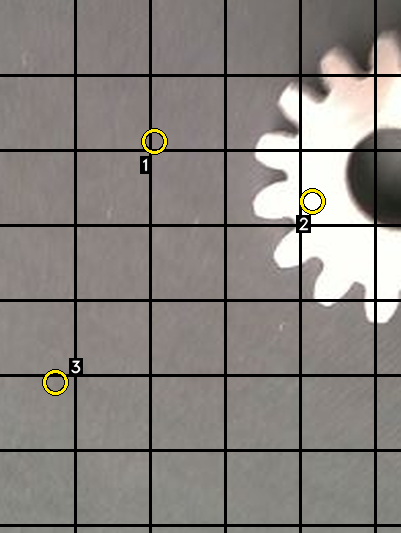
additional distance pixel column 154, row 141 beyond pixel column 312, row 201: 0.025 m
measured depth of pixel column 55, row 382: 0.150 m
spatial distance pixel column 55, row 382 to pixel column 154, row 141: 0.047 m
